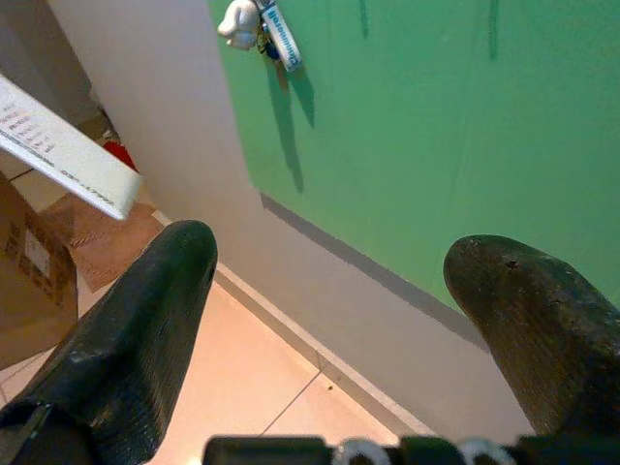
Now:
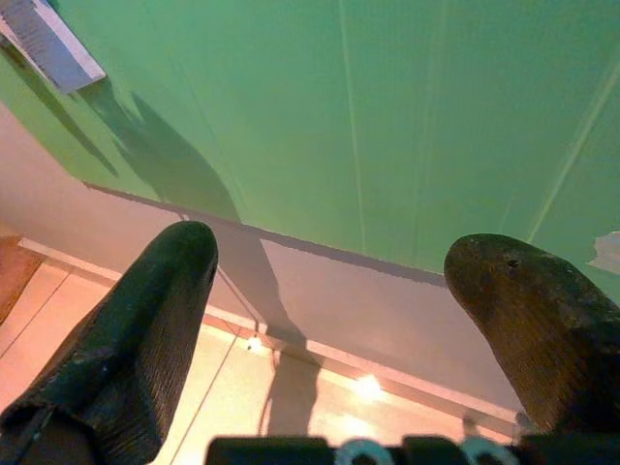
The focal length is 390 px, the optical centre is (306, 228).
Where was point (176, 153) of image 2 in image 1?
[390, 203]
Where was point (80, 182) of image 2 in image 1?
[256, 190]
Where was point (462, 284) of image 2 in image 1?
on the gripper
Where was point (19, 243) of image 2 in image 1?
[153, 214]
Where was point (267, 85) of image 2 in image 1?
[562, 183]
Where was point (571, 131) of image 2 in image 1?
out of view
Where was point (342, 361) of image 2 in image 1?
hidden
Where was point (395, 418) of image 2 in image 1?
out of view
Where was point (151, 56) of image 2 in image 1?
[434, 119]
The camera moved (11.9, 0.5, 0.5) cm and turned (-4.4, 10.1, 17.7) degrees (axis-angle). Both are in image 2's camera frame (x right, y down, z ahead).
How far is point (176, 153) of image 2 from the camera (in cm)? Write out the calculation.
Match in image 1: (390, 203)
Lens distortion: small
With the camera's turn undone = (390, 203) rotated by (4.4, -10.1, -17.7) degrees = (306, 160)
Disparity in x = 306 - 176 = 130 px
Pixels from centre = 306 - 306 = 0 px
Depth = (focal length × move right - pixels from centre × move ahead) / disparity = (390 × 11.9 - 0 × 0.5) / 130 = (4641 - 0) / 130 = 4641 / 130 = 35.7 cm
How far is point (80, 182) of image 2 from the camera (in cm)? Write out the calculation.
Match in image 1: (256, 190)
Lens distortion: small
With the camera's turn undone = (256, 190) rotated by (4.4, -10.1, -17.7) degrees = (169, 187)
Disparity in x = 169 - 80 = 89 px
Pixels from centre = 169 - 306 = -137 px
Depth = (focal length × move right - pixels from centre × move ahead) / disparity = (390 × 11.9 - (-137) × 0.5) / 89 = (4641 - (-68.5)) / 89 = 4709.5 / 89 = 52.9 cm
